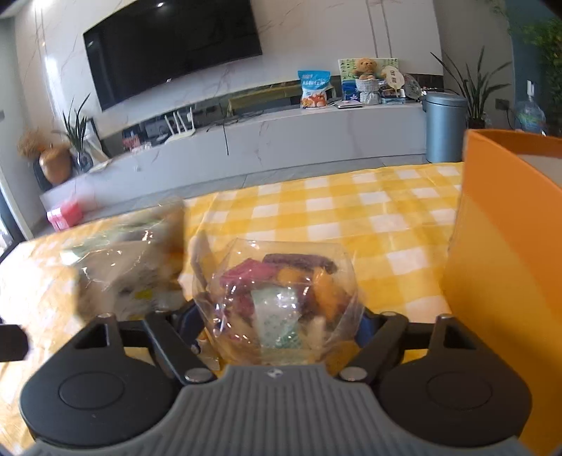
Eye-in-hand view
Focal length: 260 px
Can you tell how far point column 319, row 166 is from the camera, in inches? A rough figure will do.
~53 inches

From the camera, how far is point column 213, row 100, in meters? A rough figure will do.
~1.45 meters

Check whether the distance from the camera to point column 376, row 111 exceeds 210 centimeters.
nope

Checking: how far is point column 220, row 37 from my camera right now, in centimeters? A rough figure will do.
~114 centimeters

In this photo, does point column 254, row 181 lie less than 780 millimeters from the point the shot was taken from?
nope

